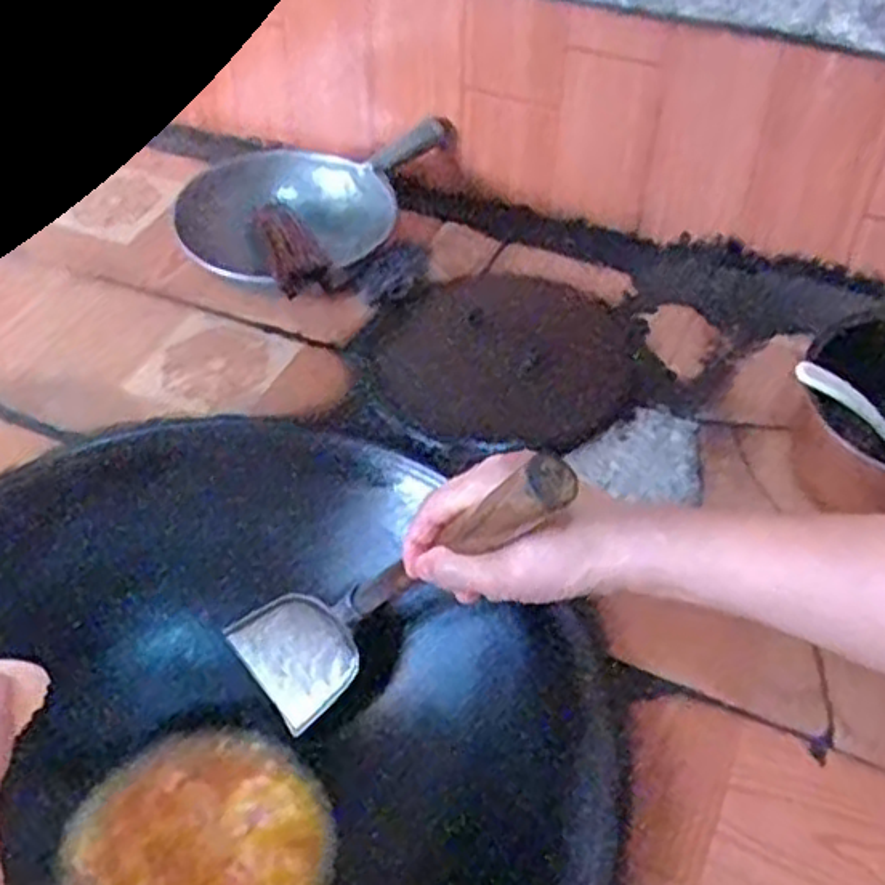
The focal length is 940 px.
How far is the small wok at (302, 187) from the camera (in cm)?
94.3
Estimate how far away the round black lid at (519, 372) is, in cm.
83.8
